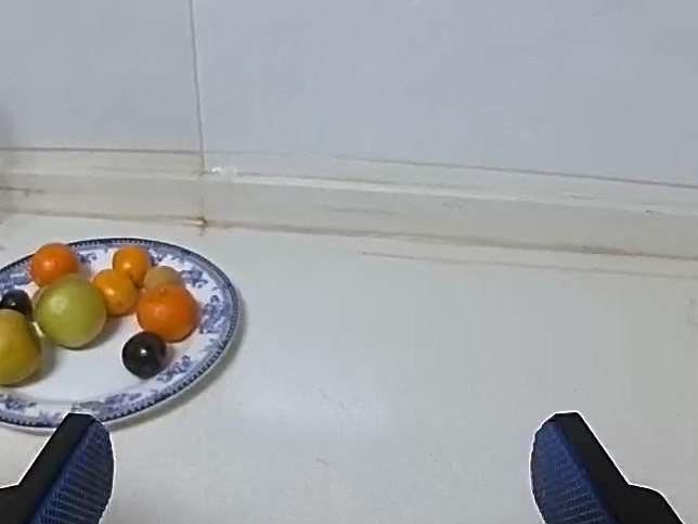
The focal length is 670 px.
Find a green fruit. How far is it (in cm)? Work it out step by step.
Position in the image: (68, 310)
Edge pixels: (54, 281), (86, 344)
Span in pixels = √((86 − 54)² + (344 − 281)²) = 71 px
Physical span ≈ 4.7 cm
Distance from the camera = focal length × physical span / span in pixels = 670 × 4.7 / 71 = 44.4 cm
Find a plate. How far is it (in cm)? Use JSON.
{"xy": [86, 379], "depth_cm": 40.6}
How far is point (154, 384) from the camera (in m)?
0.39
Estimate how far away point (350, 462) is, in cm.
35.2
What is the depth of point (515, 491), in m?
0.33
